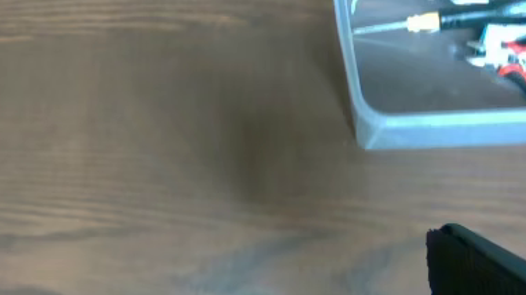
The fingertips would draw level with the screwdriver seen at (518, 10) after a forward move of 24.7 centimeters.
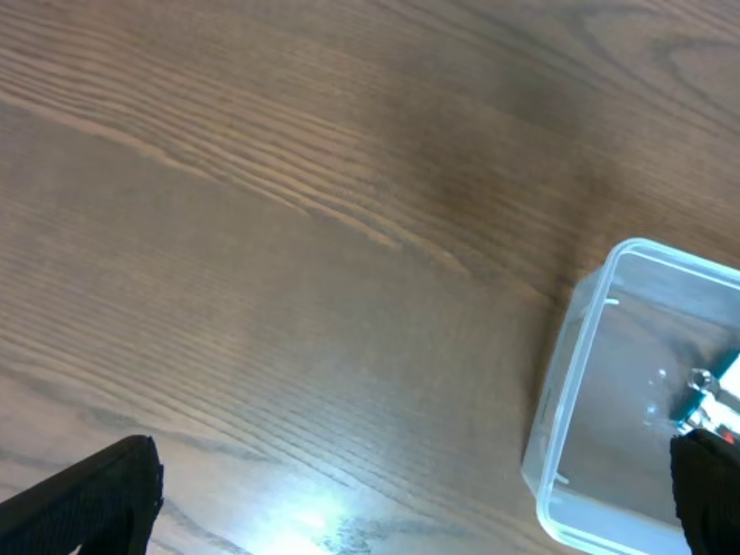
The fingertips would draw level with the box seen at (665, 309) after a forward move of 27.7 centimeters.
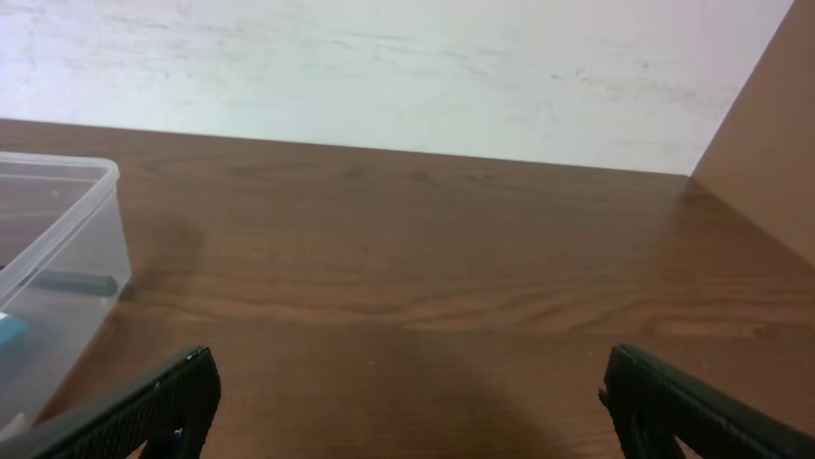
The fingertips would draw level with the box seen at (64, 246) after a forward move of 13.4 centimeters.
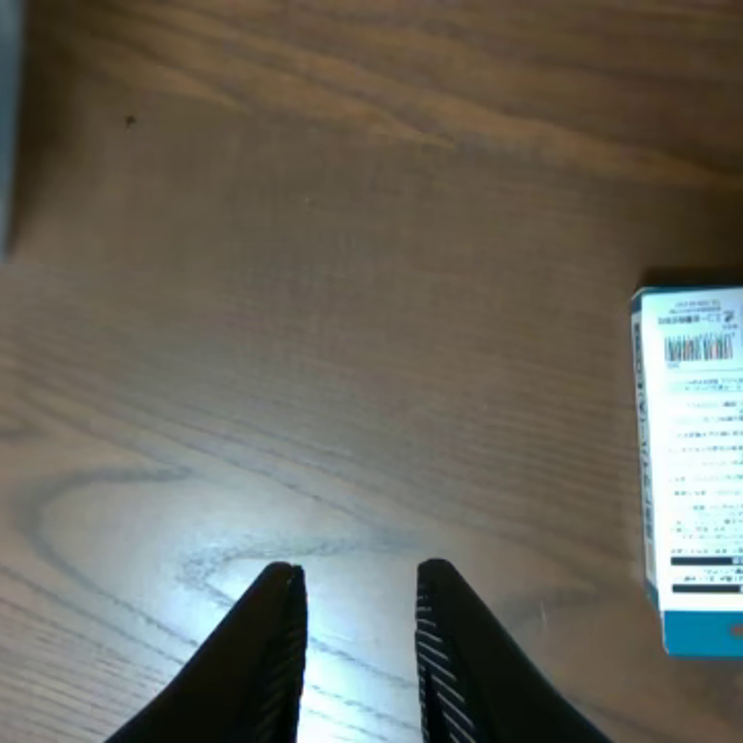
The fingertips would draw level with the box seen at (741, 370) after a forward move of 17.2 centimeters.
